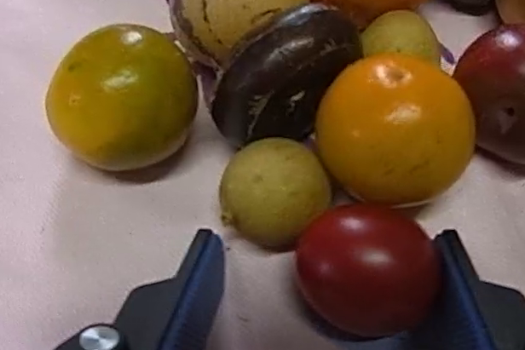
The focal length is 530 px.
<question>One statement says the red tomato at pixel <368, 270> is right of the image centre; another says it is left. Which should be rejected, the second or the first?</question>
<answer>The second</answer>
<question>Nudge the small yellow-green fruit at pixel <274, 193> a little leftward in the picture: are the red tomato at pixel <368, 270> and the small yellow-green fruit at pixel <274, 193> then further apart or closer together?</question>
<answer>Further apart</answer>
